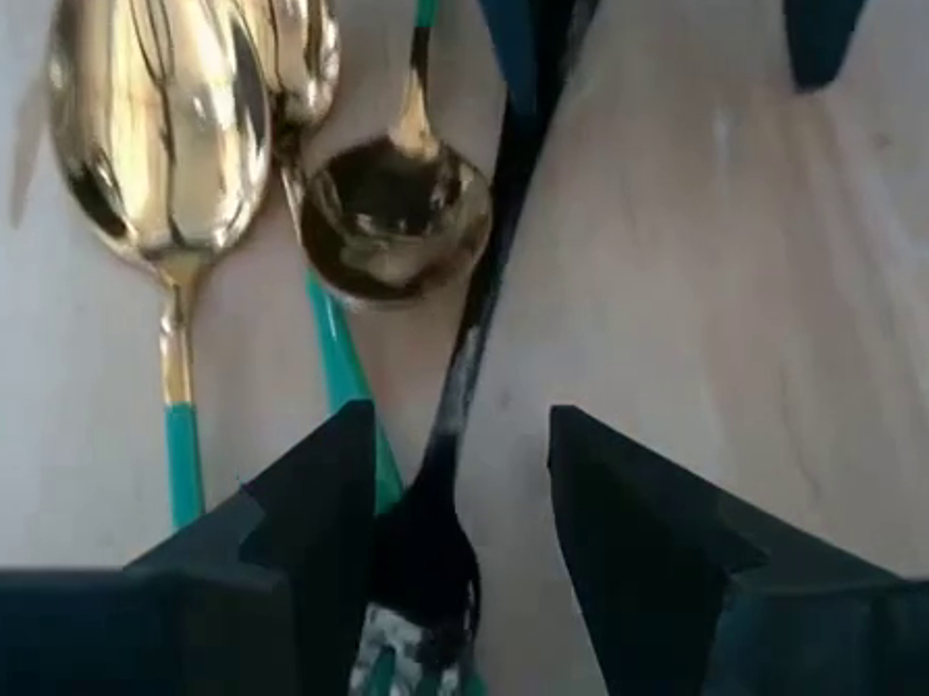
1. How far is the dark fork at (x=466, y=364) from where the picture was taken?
125 millimetres
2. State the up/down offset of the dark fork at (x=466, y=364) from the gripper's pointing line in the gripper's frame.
up: 4 millimetres
